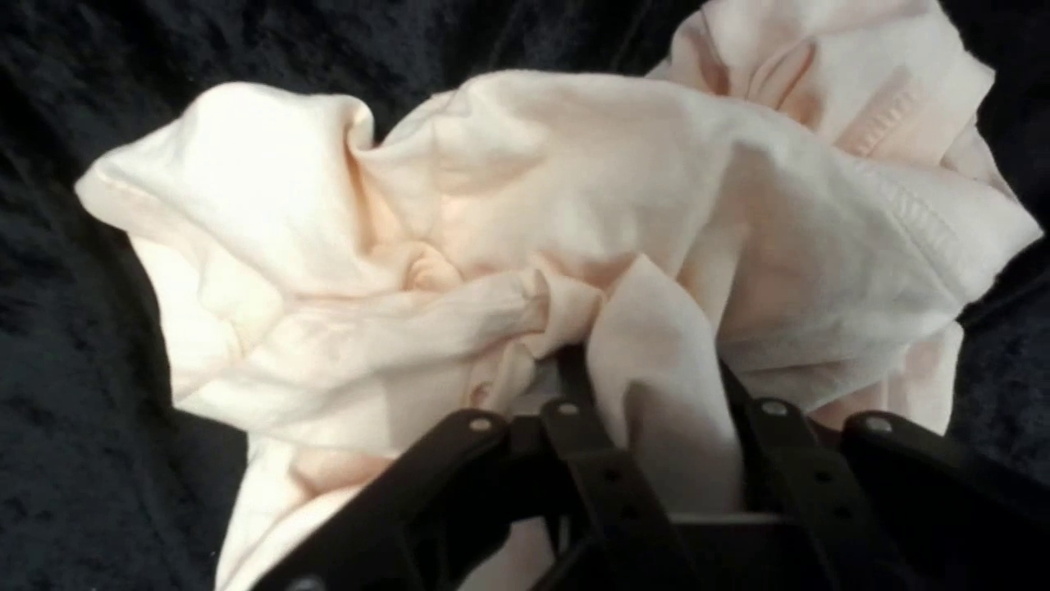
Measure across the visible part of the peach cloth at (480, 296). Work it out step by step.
Physical span ≈ 22.3 cm
Opposite edges: (167, 351), (1018, 204)
Apparent span = √((1018 − 167)² + (351 − 204)²) = 864 px
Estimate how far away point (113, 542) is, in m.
0.21
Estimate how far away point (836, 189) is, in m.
0.14
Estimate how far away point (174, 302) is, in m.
0.17
